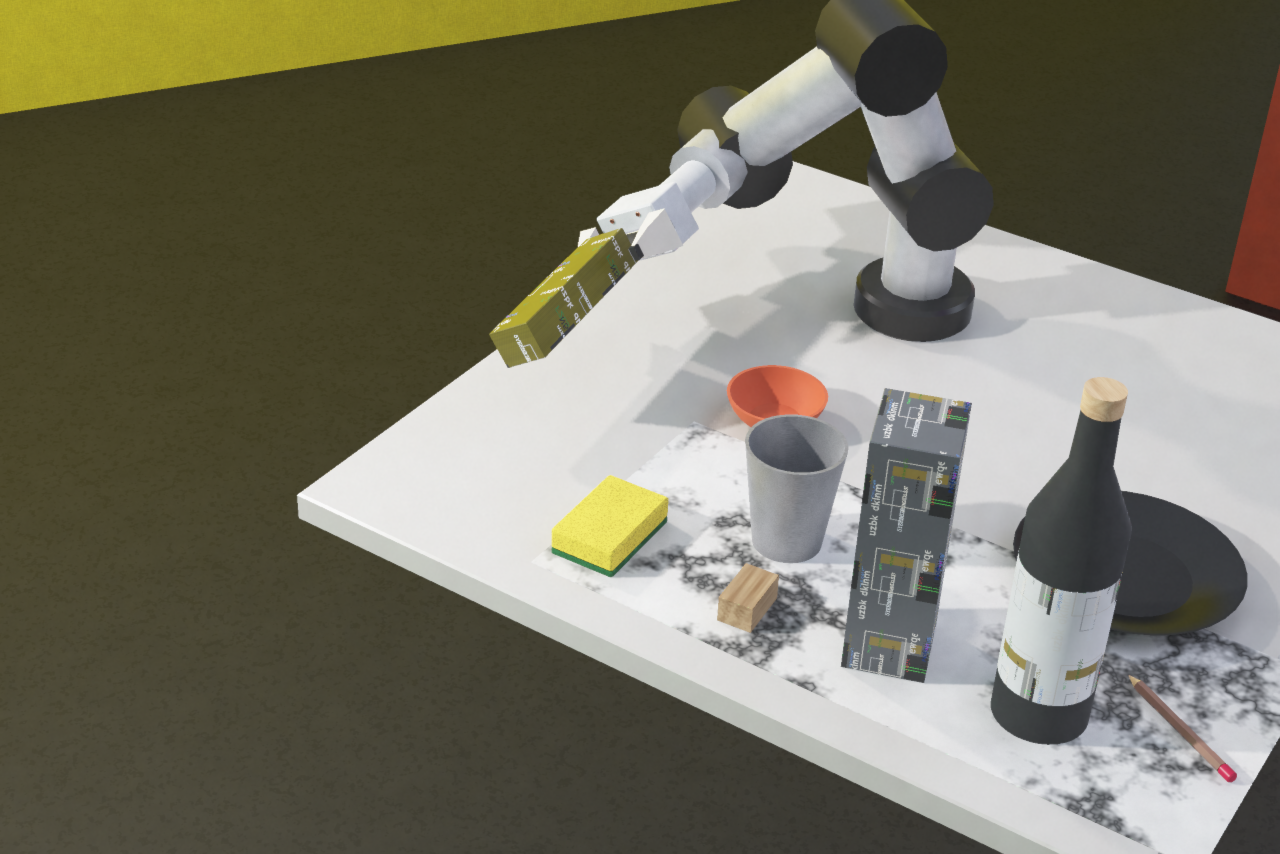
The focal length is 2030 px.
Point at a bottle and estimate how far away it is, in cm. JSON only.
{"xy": [1066, 582], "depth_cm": 145.1}
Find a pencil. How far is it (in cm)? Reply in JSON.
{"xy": [1184, 731], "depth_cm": 154.7}
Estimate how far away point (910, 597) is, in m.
1.547
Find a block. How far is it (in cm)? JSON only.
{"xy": [747, 597], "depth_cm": 163.0}
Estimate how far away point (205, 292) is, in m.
3.691
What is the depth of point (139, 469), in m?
3.245
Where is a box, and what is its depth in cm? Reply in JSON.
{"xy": [904, 533], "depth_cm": 151.5}
